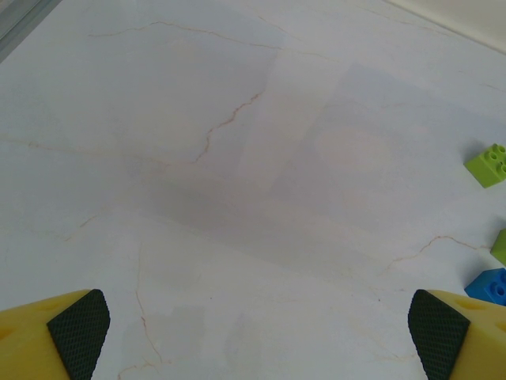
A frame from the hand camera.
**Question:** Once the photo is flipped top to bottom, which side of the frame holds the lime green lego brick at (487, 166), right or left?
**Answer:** right

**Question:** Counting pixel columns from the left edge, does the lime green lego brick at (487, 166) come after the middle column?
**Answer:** yes

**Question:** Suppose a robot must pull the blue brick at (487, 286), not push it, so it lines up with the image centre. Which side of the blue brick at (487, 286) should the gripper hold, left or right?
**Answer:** left

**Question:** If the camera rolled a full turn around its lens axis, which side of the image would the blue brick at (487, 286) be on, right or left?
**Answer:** right

